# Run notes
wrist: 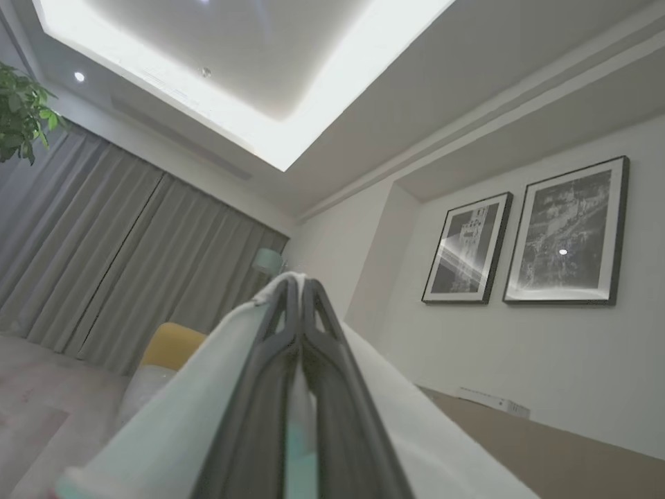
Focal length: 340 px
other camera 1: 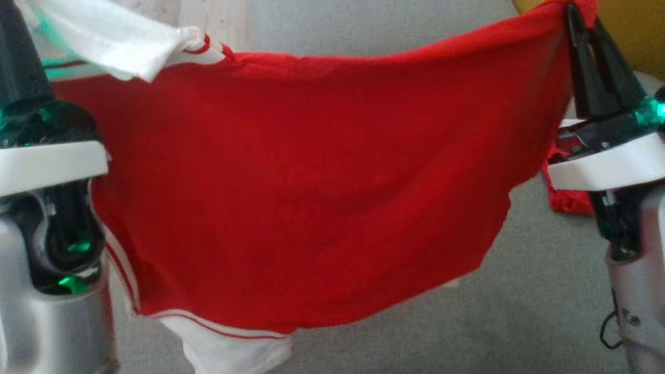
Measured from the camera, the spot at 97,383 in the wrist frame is 2.47 meters away.
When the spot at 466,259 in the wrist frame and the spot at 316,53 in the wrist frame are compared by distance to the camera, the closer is the spot at 466,259 in the wrist frame.
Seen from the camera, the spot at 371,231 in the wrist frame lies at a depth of 2.35 meters.
